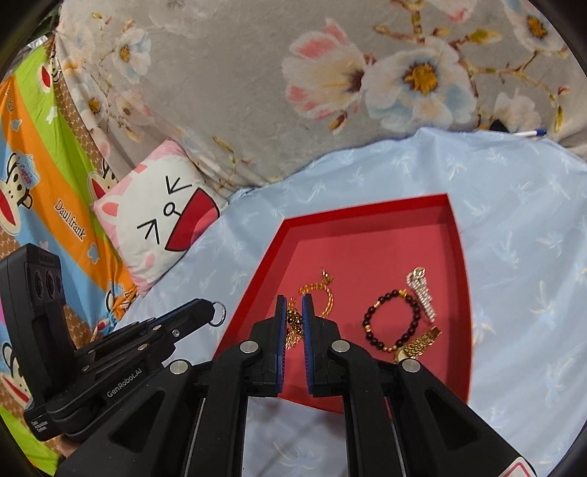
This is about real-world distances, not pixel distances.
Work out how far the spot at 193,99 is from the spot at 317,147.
Around 32.2 centimeters

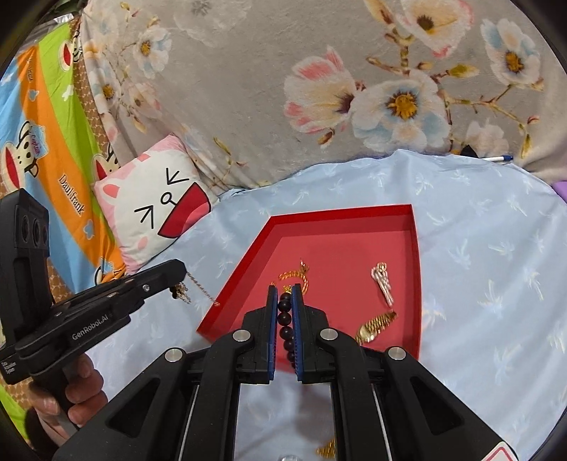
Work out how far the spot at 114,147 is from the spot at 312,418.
Around 90.5 centimeters

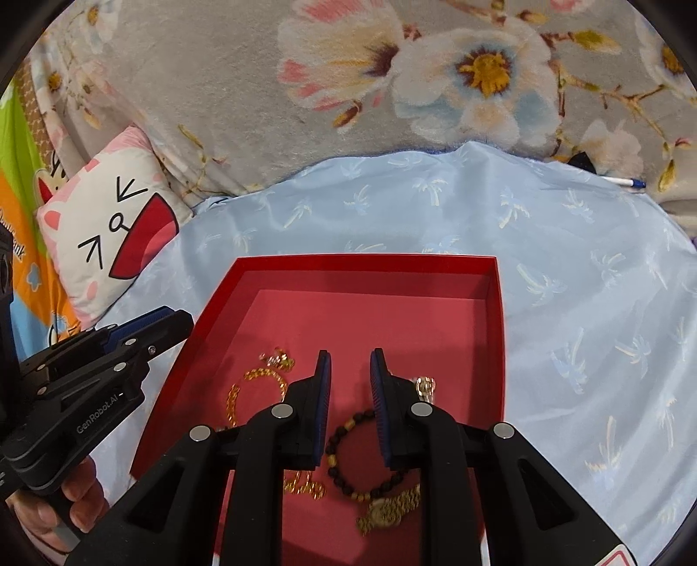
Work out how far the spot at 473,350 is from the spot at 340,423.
Around 11.2 centimeters

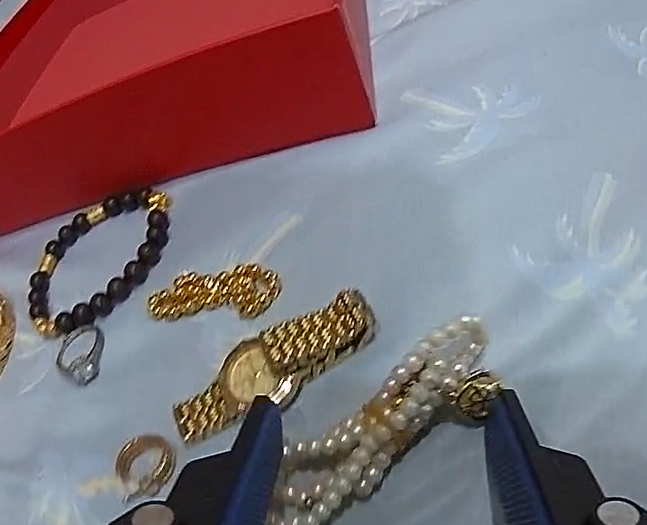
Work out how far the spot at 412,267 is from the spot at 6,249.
Around 18.9 centimeters

